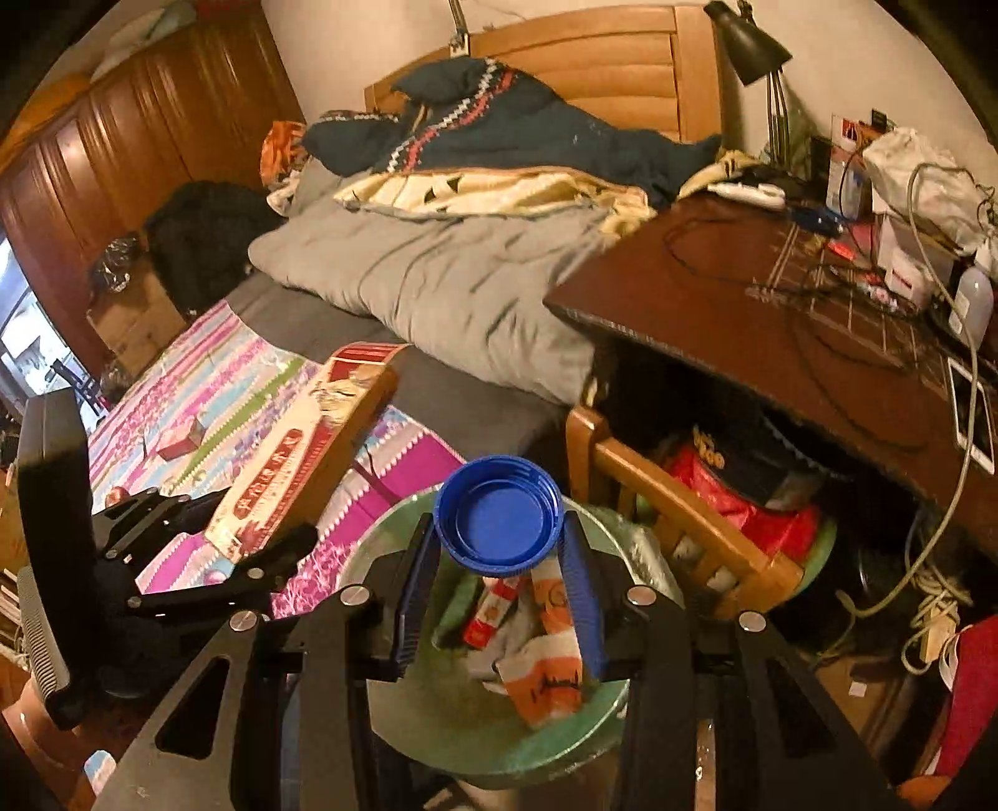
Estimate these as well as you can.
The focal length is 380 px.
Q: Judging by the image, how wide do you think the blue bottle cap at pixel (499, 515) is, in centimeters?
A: approximately 4.1 cm
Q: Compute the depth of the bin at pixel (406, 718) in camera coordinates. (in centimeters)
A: approximately 24.0 cm
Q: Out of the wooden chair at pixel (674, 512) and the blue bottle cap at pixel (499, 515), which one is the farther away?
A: the wooden chair
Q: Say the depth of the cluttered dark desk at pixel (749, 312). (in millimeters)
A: approximately 318 mm
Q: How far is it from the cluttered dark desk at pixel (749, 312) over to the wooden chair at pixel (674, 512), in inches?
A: approximately 8.5 in
